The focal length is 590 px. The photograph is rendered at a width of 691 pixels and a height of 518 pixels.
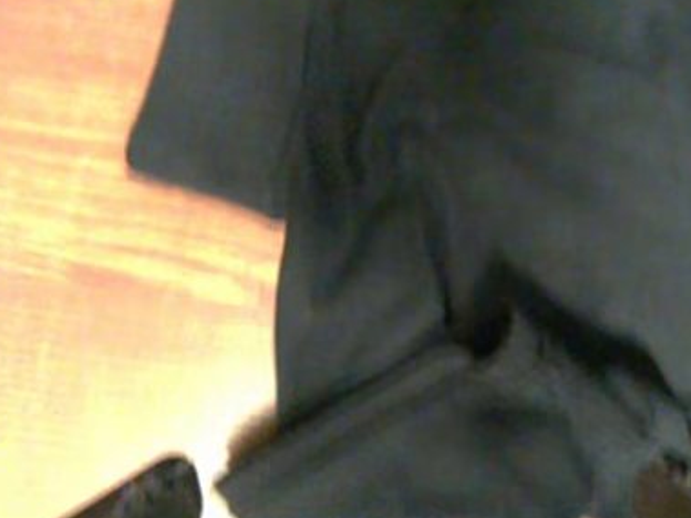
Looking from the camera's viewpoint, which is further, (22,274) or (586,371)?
(22,274)

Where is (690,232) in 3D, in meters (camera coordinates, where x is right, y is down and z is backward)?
(0.152, -0.012, -0.244)

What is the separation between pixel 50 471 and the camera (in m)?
0.260

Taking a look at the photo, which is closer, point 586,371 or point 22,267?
point 586,371

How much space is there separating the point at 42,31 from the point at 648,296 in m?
0.283

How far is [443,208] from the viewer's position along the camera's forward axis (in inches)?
9.95

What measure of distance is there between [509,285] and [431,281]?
3.4 centimetres

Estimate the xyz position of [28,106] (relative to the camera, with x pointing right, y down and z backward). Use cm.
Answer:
(-13.2, -6.4, -26.8)

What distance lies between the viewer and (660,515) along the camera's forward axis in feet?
0.265

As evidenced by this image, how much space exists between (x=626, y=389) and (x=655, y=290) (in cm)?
4.5

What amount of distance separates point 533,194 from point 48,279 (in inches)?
8.21

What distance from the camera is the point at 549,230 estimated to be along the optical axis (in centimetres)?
24.9

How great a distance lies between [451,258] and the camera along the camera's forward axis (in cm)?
25.2

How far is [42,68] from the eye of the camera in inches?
10.58

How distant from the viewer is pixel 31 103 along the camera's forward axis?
0.880 ft

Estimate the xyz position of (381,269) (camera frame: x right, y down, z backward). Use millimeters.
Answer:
(16, 4, -253)

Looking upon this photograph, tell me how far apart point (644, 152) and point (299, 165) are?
0.495 feet

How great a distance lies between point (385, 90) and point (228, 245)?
0.309 feet

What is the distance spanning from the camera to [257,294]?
257mm

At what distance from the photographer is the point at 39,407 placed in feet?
0.858
